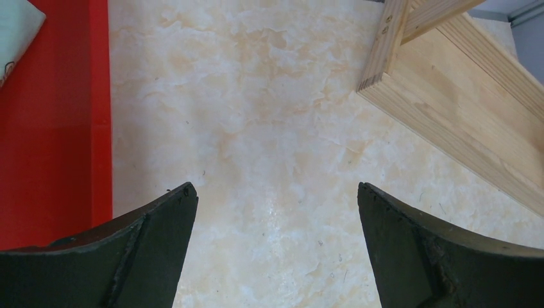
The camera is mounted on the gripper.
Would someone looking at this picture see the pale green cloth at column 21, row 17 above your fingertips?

Yes.

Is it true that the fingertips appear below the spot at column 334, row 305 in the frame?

No.

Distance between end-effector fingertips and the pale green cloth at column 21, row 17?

Roughly 28.3cm.

